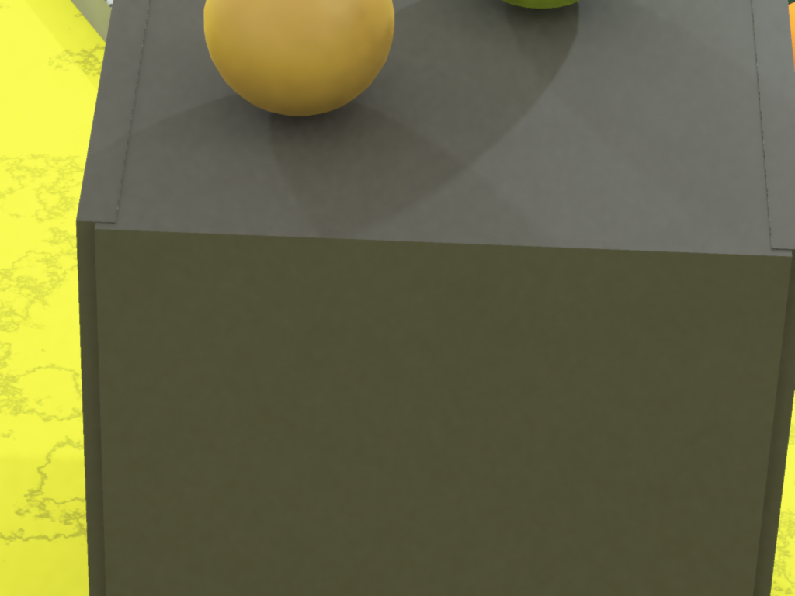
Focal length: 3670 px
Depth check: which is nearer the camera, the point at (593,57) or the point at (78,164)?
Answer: The point at (593,57)
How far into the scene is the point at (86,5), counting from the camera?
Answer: 1.9m
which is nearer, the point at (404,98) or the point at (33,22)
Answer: The point at (404,98)
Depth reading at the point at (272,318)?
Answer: 1.3m
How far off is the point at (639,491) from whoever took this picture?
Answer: 1.3m
